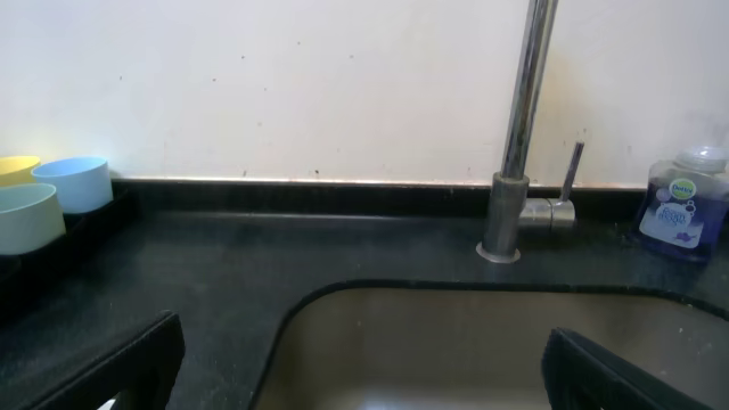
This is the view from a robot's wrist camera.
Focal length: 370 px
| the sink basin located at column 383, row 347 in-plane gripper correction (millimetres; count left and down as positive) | [-17, +235] |
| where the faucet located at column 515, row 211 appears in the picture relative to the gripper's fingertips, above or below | above |
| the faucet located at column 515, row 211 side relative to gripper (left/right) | right |
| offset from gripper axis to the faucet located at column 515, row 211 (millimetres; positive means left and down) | [-156, +113] |
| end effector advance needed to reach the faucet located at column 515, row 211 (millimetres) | 280 |
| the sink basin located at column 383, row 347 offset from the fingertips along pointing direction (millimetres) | 203 |
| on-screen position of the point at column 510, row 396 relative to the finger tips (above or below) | below |
